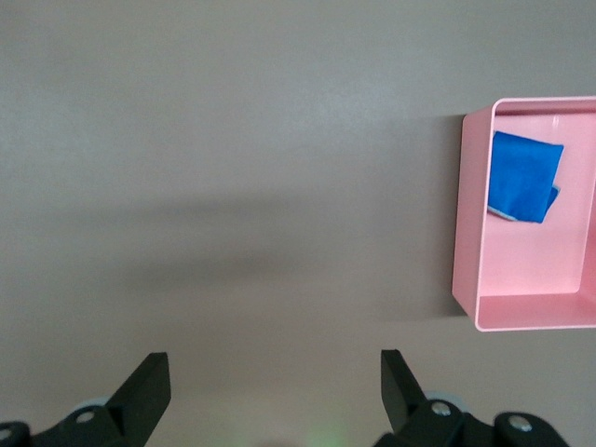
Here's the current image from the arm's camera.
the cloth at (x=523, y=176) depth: 54.7 centimeters
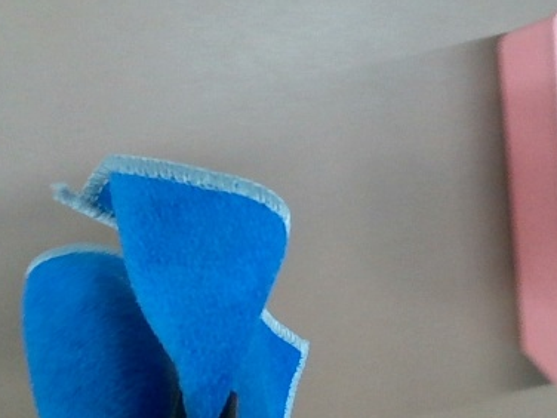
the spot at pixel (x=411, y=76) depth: 50.4 centimeters
